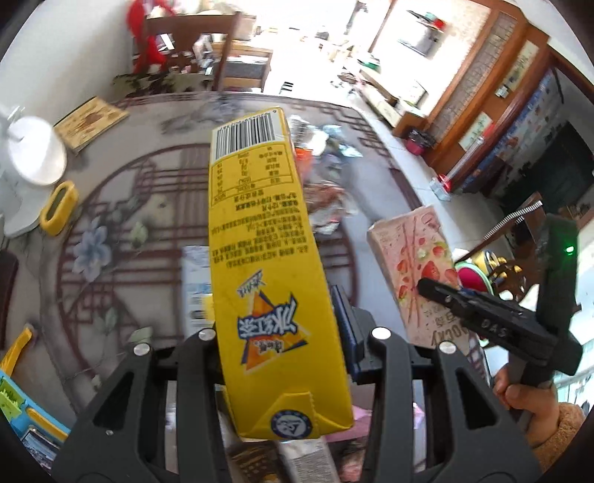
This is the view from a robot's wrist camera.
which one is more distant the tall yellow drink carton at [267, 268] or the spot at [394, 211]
The spot at [394, 211].
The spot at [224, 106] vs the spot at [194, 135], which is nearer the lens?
The spot at [194, 135].
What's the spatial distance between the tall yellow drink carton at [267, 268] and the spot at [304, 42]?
About 5.471 m.
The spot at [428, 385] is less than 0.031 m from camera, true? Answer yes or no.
No.
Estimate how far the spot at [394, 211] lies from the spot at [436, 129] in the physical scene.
About 2.480 m.
